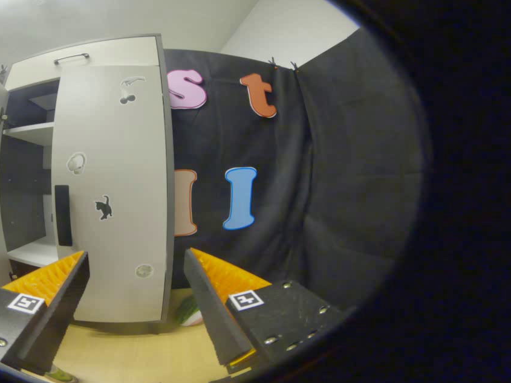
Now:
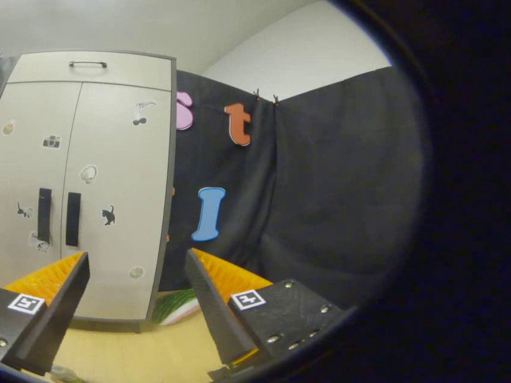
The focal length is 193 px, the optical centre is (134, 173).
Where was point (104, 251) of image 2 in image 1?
[105, 248]
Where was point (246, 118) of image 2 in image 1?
[266, 88]
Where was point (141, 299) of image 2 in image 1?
[152, 299]
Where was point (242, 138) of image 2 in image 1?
[266, 109]
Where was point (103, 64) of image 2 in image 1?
[85, 55]
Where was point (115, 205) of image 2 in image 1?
[110, 195]
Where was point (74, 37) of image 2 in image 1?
[79, 39]
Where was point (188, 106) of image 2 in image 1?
[198, 83]
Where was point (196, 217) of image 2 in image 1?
[226, 202]
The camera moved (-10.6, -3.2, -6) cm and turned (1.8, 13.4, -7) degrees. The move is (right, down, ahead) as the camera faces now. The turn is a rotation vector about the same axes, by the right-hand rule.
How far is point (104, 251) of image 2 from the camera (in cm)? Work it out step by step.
Match in image 1: (105, 248)
Lens distortion: too large to triangulate
Depth: about 43.4 cm
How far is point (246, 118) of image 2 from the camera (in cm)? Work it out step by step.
Match in image 1: (266, 88)
Lens distortion: too large to triangulate
Depth: about 93.0 cm
